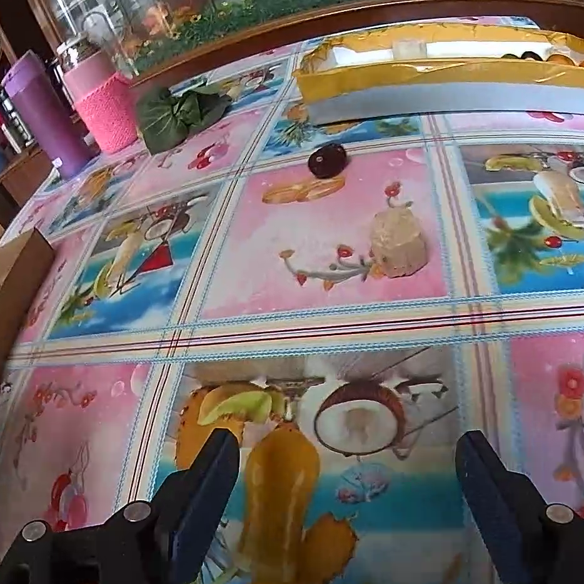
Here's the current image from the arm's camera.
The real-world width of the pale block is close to 2.4 cm.
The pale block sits 15.8 cm from the camera.
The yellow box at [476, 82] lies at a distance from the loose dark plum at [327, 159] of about 13.1 cm.
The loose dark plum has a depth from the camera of 22.2 cm.
